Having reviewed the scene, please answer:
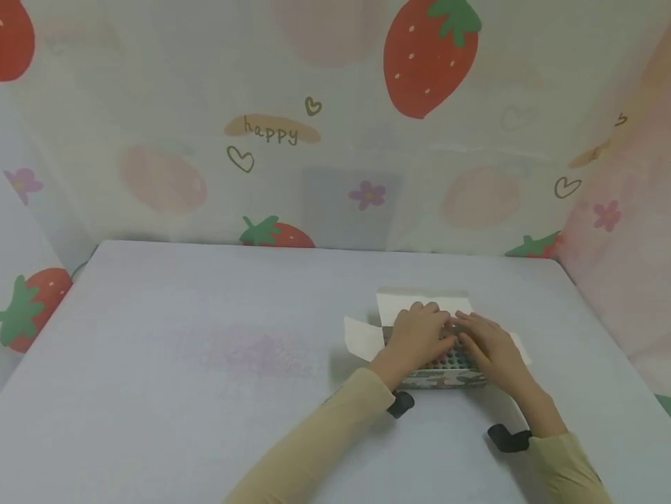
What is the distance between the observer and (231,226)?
2.487 ft

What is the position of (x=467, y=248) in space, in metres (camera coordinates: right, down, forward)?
(0.297, -0.009, 0.799)

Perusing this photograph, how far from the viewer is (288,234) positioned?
76.4 centimetres

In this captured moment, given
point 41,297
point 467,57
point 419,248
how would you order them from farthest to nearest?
point 419,248 > point 41,297 > point 467,57

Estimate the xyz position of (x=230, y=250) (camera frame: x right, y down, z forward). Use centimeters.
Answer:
(-22.9, -0.4, 79.3)

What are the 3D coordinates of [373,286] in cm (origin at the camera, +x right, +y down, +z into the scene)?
(7.9, 7.9, 74.7)

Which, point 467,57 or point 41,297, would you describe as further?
point 41,297

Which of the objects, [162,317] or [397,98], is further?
[162,317]

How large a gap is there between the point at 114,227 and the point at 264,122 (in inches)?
16.24

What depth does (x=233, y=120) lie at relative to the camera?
58.0 cm

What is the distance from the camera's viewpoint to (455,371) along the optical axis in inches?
20.94

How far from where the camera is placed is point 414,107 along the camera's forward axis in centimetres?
55.5

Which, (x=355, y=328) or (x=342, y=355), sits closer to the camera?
(x=355, y=328)

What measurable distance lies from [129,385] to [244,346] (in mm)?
168

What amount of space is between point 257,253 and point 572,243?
2.345ft

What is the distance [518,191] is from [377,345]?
0.431 m

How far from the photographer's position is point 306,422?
0.389m

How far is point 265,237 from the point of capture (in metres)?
0.772

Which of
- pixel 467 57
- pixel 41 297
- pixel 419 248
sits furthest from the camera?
pixel 419 248

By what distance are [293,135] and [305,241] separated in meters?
0.265

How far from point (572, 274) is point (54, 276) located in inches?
40.49

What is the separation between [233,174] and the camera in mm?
661

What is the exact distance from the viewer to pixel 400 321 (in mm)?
522
